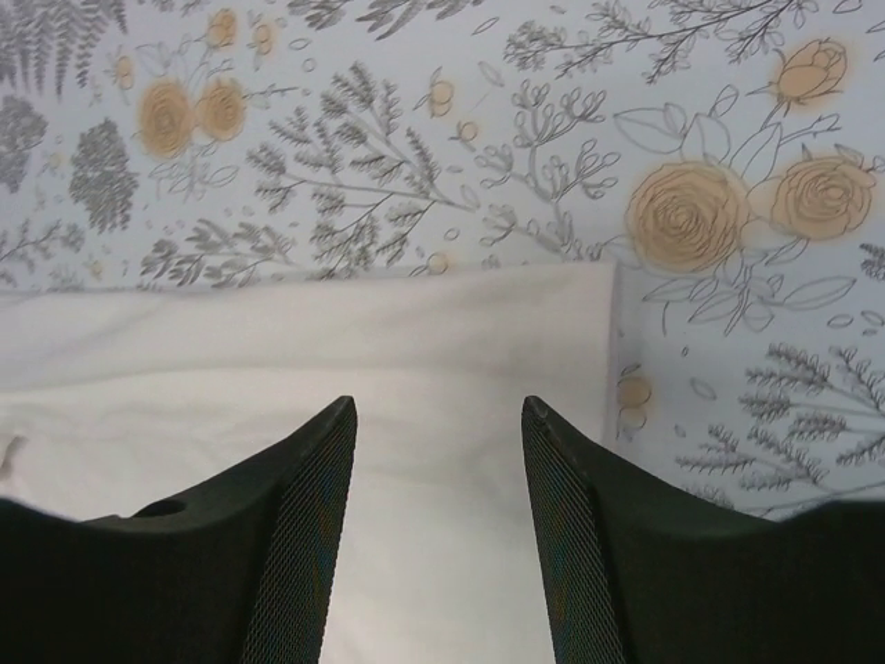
Q: How far away from the fingertips is the white cloth near (136, 394)? Use mm. Reply in plain English.
A: I estimate 240 mm.
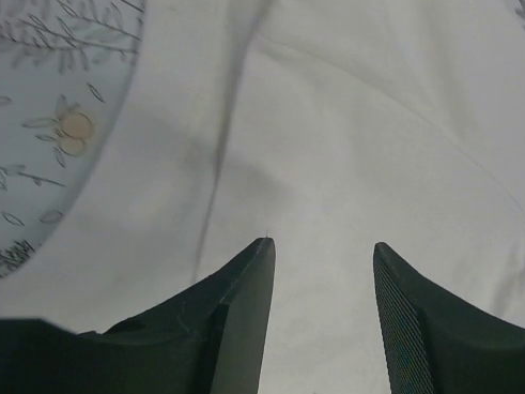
Q: How far away from the fingertips is the white cloth near (404, 121)? Use mm. Reply in plain English.
A: I estimate 93 mm.
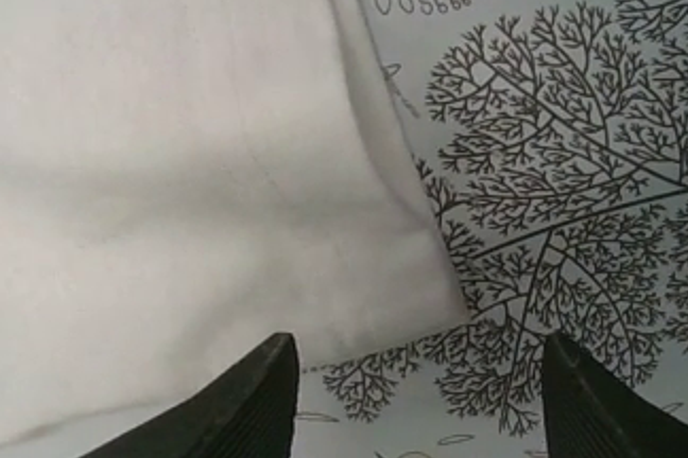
Q: How far away from the fingertips is the white cloth near (73, 136)? Use mm. Reply in plain English.
A: I estimate 78 mm.
